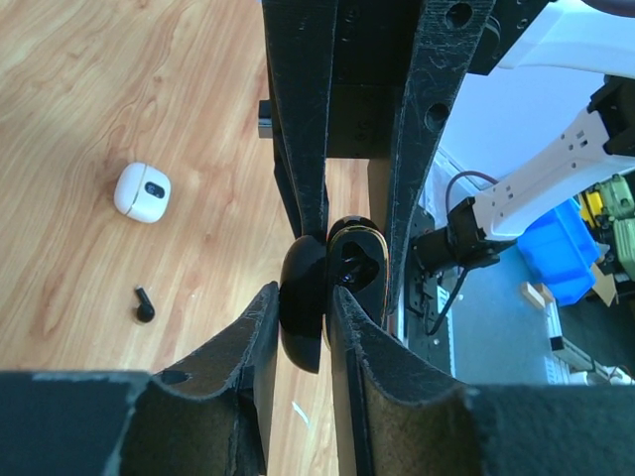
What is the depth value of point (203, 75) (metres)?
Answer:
0.507 m.
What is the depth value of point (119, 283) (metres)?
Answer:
0.354 m.
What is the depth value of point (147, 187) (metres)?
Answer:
0.376 m.
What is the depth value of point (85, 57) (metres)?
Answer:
0.407 m.
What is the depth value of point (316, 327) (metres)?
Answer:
0.144 m.
